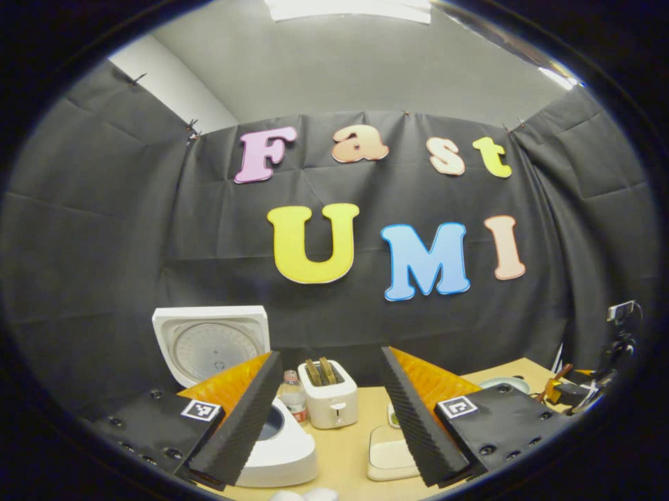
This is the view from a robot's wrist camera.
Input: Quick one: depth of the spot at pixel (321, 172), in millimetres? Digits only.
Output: 920
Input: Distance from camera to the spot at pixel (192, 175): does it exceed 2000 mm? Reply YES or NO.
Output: NO
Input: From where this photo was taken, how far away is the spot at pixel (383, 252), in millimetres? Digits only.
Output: 842
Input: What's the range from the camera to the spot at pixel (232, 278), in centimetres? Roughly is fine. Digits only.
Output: 83
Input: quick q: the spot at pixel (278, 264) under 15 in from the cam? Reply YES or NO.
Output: NO
